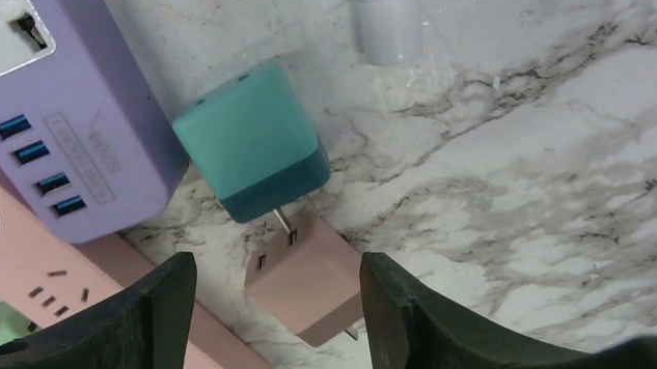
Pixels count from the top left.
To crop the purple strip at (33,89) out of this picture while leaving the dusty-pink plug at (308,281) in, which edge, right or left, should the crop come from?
Left.

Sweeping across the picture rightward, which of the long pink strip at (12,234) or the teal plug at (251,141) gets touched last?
The teal plug.

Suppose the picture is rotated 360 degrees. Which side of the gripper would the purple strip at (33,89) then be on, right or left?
Left.

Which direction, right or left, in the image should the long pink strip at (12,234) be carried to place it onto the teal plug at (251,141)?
Right.

